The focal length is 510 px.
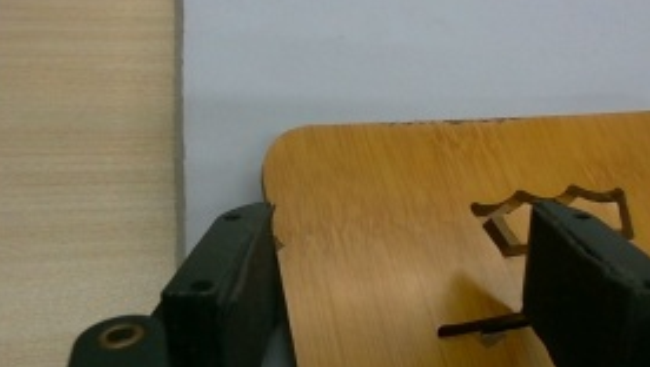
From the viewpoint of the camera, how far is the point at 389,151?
0.129m

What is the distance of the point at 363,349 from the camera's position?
10.4cm

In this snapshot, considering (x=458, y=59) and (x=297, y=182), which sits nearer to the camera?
(x=297, y=182)

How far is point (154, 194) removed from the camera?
0.469 feet

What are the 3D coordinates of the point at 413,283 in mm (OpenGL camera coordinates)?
(20, -22, -112)

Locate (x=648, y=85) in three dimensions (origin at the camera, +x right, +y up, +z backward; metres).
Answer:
(0.118, 0.036, -0.179)

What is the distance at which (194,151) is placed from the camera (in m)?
0.130

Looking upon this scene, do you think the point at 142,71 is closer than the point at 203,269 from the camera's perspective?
No

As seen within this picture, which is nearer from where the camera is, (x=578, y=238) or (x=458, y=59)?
(x=578, y=238)

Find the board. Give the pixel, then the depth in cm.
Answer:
(524, 184), 12.4 cm

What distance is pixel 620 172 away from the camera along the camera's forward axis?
0.455 feet

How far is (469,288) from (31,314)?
10.1cm

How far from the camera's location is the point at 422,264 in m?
0.115

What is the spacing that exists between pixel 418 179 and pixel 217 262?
2.53 inches

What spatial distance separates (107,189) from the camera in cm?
14.1

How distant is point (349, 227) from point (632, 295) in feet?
0.212

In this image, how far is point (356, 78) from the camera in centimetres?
15.2

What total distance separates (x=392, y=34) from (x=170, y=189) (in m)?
0.084
